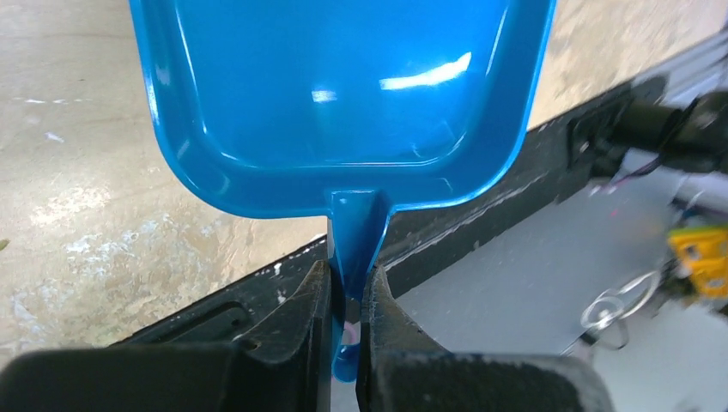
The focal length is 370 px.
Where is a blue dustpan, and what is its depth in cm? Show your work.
Position in the image: (340, 107)
Opposite edges: (161, 150), (518, 150)
Span in pixels = 518 - 161 = 357 px
True span ≈ 11.3 cm
Distance from the camera = focal length × true span / span in pixels = 370 × 11.3 / 357 = 11.7 cm
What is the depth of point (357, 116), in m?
0.130
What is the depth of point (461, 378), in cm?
3.3
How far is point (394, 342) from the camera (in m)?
0.075
